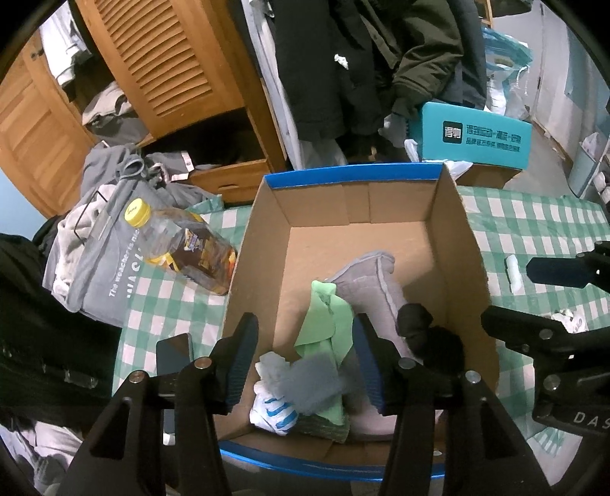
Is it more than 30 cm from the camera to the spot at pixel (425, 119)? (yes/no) Yes
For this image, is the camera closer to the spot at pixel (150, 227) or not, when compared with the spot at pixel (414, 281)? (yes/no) Yes
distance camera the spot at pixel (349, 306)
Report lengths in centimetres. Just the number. 22.7
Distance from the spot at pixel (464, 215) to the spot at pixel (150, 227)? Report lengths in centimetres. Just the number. 32.2
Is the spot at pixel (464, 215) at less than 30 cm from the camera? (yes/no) Yes
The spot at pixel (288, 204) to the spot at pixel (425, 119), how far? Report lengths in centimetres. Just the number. 35.9
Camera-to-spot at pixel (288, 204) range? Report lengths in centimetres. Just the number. 32.0
